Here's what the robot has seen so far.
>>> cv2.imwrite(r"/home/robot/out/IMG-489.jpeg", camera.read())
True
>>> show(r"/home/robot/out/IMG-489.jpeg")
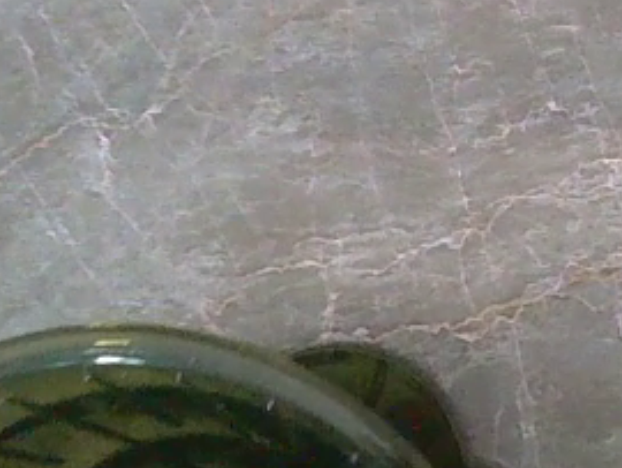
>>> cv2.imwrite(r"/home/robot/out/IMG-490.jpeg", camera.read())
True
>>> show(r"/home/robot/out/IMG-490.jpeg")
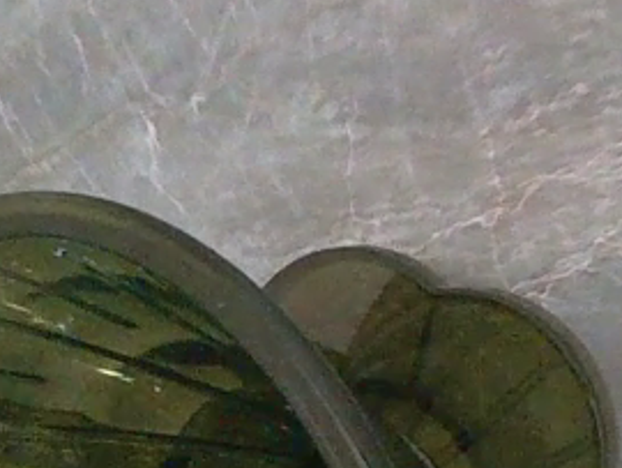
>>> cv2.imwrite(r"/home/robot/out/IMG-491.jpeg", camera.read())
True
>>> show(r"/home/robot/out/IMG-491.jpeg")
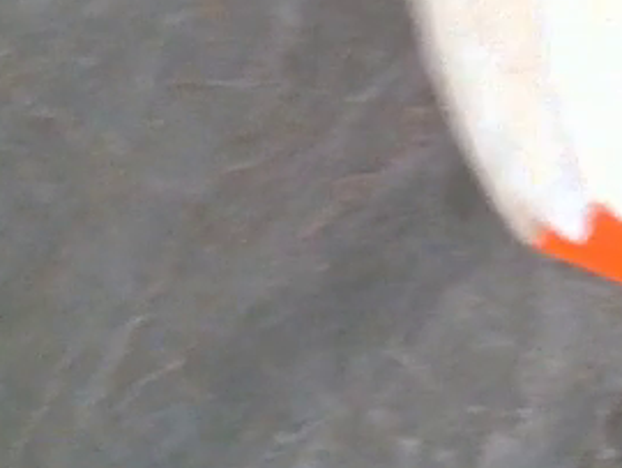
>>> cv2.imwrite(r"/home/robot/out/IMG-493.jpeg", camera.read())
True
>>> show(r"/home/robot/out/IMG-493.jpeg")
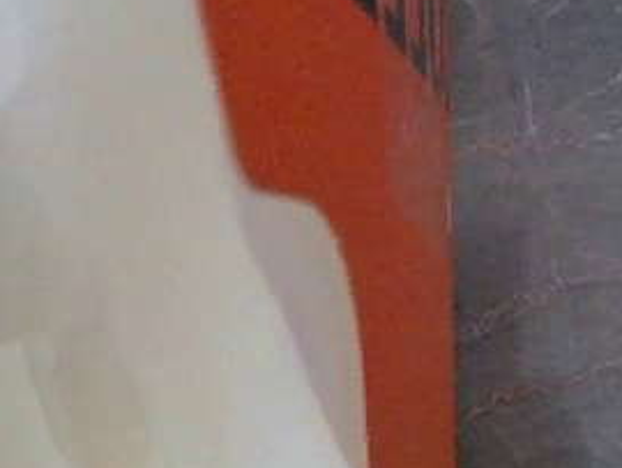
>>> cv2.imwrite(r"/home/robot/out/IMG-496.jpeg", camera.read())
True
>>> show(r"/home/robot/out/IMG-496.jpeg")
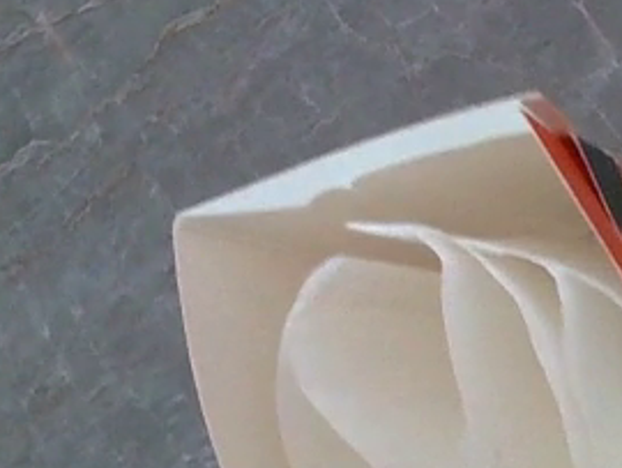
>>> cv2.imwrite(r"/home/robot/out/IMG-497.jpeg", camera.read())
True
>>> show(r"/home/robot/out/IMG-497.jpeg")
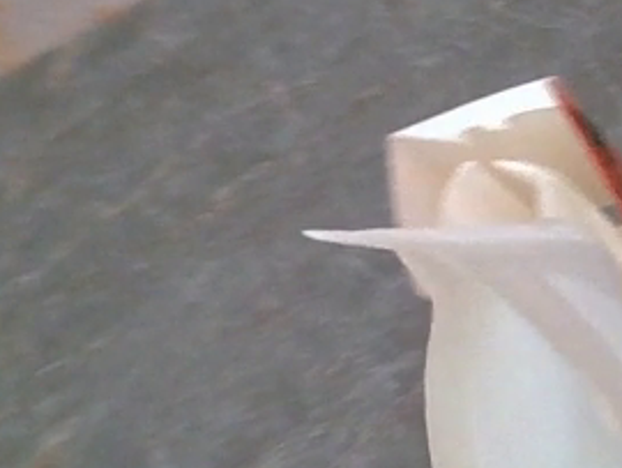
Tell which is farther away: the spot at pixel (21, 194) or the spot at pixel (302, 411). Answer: the spot at pixel (21, 194)
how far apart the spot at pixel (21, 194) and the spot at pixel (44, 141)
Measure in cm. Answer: roughly 3.3 centimetres
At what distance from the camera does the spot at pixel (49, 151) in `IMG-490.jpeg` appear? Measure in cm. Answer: roughly 22.6 centimetres
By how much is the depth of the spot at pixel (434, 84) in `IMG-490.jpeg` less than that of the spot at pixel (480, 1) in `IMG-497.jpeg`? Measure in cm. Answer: 23.9 centimetres
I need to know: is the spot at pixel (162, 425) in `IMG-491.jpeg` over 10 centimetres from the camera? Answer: yes
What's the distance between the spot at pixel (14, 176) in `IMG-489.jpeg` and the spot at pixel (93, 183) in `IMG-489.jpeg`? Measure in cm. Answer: roughly 1.9 centimetres
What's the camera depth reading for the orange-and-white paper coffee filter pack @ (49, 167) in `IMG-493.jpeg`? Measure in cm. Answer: roughly 17.4 centimetres
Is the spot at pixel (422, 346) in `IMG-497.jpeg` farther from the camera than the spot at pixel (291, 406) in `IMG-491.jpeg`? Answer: yes
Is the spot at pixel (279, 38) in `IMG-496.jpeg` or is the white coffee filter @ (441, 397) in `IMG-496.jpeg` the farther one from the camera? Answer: the spot at pixel (279, 38) in `IMG-496.jpeg`
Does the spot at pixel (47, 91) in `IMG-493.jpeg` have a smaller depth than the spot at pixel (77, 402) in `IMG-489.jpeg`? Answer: no
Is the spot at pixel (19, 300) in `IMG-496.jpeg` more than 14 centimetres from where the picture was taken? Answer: yes
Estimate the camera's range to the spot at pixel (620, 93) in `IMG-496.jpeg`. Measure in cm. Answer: roughly 23.0 centimetres
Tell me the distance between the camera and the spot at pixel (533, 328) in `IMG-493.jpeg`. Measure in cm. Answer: roughly 16.3 centimetres
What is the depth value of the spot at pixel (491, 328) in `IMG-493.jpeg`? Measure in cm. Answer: roughly 16.4 centimetres
